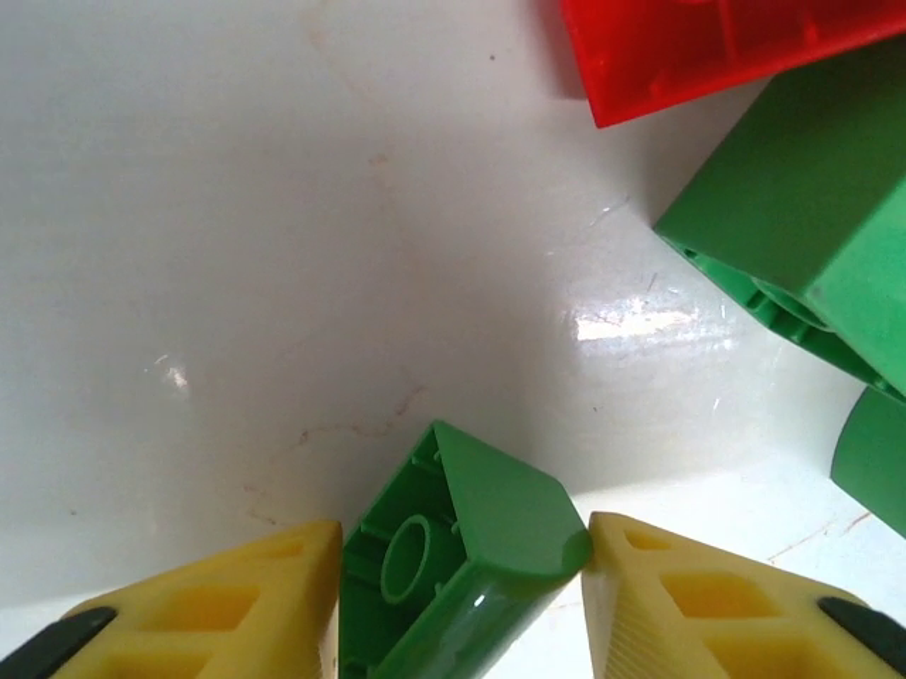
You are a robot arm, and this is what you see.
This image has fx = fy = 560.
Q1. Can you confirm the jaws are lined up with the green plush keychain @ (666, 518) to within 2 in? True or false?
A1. I don't see any green plush keychain in this image.

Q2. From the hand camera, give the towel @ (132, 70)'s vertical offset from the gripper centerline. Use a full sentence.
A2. No towel in view, so I can't say.

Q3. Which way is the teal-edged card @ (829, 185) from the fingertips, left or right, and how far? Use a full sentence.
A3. I'd need a view that shows the teal-edged card, and this one doesn't.

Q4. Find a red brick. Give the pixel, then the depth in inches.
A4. (708, 50), 2.5 in

